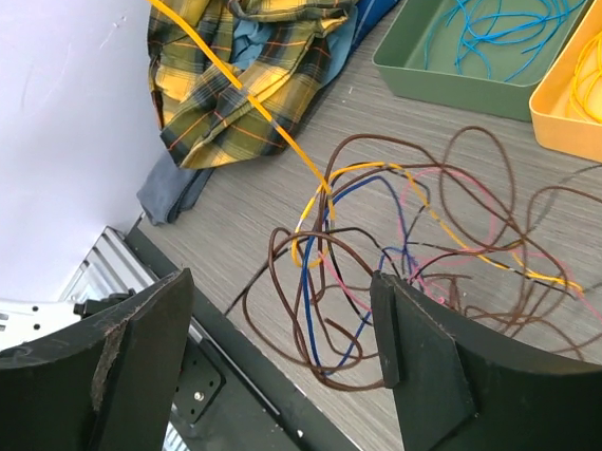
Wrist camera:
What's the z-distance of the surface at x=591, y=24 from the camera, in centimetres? 37.1 centimetres.
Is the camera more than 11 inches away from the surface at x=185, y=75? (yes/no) Yes.
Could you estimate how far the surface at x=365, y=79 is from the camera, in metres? 0.538 metres.
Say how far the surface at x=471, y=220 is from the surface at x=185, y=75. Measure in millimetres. 428 millimetres.
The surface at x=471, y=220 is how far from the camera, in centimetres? 40.0 centimetres.
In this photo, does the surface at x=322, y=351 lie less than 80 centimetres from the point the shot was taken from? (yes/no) Yes.
